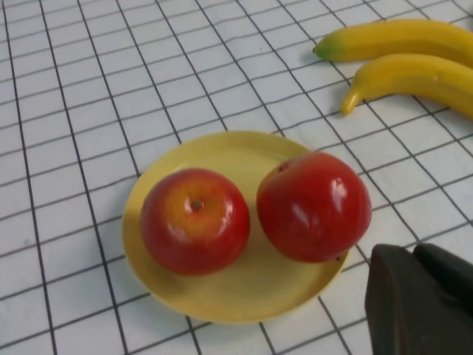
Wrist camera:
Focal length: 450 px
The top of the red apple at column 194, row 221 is 83 mm above the table.
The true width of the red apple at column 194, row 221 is 76 mm.
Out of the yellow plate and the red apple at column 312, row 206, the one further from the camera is the yellow plate.
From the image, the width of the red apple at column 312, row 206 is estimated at 76 mm.
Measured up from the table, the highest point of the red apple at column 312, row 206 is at 90 mm.
